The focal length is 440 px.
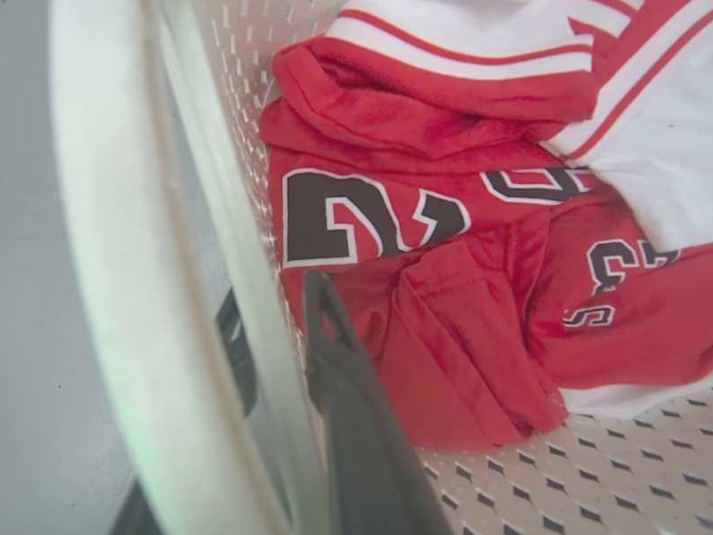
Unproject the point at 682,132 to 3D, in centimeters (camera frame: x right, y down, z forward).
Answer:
(14.7, -6.2, 21.4)

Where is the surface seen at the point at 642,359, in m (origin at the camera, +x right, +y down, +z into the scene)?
(0.132, 0.043, 0.222)

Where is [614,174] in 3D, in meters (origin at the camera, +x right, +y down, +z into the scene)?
(0.118, -0.043, 0.216)

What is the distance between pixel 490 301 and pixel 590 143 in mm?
85

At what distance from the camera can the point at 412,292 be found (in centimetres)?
21.3

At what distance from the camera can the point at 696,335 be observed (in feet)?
0.728

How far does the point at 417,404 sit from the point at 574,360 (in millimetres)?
77

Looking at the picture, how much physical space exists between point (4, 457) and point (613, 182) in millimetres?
340

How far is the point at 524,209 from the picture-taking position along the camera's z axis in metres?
0.217

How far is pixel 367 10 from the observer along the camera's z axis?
0.639ft

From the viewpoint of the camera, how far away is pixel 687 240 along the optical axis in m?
0.219

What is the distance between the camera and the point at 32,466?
214 millimetres

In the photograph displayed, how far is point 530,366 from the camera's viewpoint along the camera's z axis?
0.705ft

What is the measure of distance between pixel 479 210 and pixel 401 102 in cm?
6.2

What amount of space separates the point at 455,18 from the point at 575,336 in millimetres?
156

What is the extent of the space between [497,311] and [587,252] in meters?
0.048

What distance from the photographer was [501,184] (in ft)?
0.707

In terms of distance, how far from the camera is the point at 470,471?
199 mm
